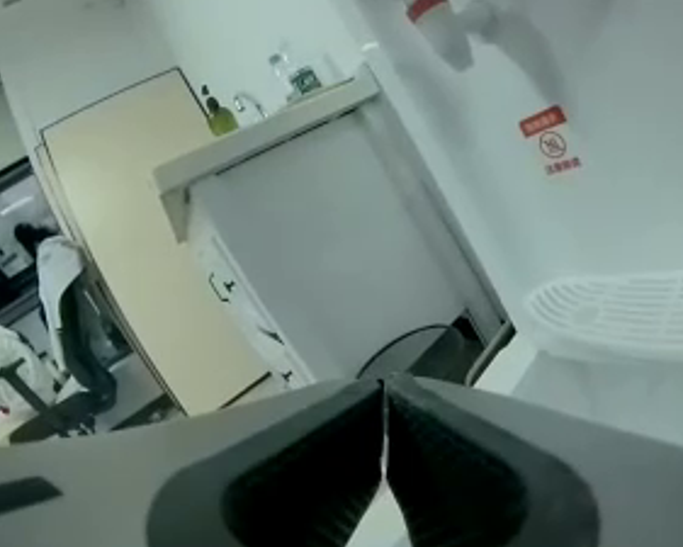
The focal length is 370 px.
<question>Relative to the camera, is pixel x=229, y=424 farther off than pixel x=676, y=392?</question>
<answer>No.</answer>
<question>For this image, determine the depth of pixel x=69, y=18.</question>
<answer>168.2 centimeters.</answer>
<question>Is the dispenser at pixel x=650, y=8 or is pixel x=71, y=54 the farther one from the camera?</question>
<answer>Pixel x=71, y=54.</answer>
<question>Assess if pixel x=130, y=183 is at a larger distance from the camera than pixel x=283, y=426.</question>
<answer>Yes.</answer>
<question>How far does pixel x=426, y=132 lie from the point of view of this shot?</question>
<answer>24.4 centimeters.</answer>
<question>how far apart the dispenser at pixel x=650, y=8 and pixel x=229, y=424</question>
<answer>22.3 centimeters.</answer>
